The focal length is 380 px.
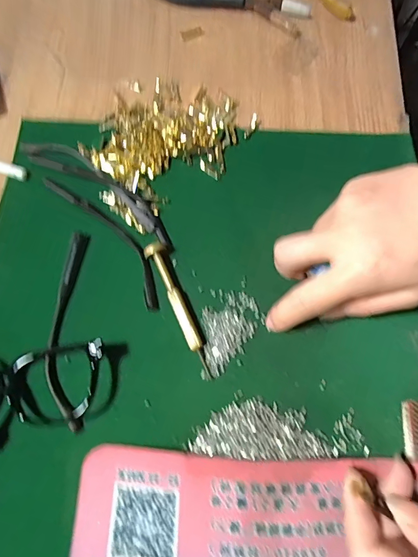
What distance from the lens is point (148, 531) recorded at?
8.37 inches

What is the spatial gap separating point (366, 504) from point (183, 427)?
10.7 centimetres

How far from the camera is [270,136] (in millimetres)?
297

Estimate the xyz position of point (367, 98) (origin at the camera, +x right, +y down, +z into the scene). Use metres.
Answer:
(0.130, -0.147, 0.309)

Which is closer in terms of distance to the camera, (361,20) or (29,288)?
(29,288)

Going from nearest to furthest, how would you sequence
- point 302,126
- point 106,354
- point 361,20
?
point 106,354
point 302,126
point 361,20

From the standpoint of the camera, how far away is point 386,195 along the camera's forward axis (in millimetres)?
203

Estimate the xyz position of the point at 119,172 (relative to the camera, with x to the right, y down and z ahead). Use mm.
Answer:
(-68, -81, 286)

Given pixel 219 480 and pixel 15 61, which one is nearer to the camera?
pixel 219 480

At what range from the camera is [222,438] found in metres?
0.22

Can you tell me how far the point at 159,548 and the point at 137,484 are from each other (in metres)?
0.04

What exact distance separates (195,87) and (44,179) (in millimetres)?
143

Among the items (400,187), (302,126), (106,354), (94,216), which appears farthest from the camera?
(302,126)

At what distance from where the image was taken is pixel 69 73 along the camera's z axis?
1.064ft

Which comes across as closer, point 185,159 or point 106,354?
point 106,354

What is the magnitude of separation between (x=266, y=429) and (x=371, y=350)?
86mm

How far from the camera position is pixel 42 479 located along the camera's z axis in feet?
0.74

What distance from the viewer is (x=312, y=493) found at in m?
0.21

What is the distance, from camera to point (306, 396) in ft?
0.77

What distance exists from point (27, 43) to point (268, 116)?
22.4 cm

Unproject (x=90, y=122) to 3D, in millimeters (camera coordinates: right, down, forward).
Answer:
(-96, -127, 306)

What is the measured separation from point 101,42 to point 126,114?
87mm

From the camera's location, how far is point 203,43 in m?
0.33
